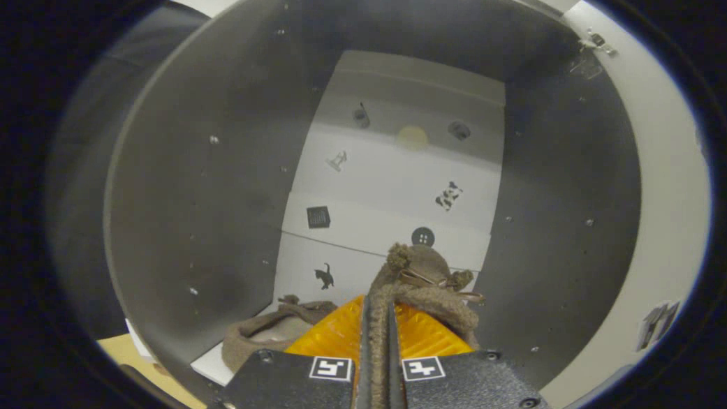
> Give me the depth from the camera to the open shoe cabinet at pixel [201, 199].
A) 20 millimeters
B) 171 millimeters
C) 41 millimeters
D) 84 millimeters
B
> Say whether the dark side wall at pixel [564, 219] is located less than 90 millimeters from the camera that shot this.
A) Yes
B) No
B
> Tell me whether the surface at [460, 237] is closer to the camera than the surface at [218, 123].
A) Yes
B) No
B
